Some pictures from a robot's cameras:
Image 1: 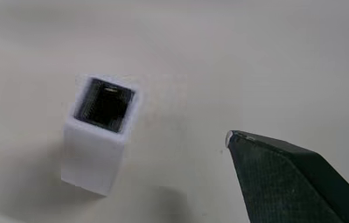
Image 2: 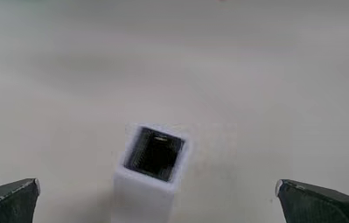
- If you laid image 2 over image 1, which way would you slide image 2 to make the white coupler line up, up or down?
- up
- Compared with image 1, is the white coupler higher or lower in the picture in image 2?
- lower
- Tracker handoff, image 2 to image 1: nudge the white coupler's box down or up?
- up
